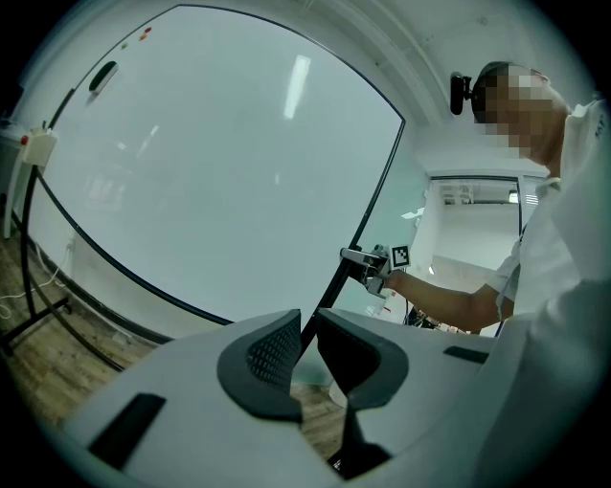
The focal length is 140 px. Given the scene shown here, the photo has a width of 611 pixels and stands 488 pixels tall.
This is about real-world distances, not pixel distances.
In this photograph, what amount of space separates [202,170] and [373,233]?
0.98 metres

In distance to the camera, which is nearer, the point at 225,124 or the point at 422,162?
the point at 225,124

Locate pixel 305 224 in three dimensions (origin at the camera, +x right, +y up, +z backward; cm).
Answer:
(0.1, 4.7, -34.7)

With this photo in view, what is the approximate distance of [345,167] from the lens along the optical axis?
1.176ft

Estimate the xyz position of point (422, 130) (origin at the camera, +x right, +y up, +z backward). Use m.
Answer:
(1.492, 1.437, -1.241)

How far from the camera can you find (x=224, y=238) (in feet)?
0.94

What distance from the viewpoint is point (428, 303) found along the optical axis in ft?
1.00

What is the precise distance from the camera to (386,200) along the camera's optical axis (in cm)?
94.5

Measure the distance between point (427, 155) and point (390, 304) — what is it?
1.72m

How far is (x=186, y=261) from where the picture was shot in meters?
0.26

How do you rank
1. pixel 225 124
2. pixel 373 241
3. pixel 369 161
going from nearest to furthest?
pixel 225 124 < pixel 369 161 < pixel 373 241

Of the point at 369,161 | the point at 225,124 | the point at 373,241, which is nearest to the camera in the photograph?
the point at 225,124

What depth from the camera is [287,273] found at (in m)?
0.35

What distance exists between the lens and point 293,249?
344mm

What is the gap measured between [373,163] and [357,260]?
0.30 meters

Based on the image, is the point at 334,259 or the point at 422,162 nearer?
the point at 334,259

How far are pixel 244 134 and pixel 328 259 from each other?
36.4 centimetres

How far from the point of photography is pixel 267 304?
0.34 m

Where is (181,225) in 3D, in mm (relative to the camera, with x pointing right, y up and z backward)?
(-259, 38, -248)

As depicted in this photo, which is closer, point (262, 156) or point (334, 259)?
point (262, 156)

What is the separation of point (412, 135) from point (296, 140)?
1.91 metres

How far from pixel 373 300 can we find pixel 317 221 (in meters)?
1.03

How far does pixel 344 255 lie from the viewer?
1.249ft
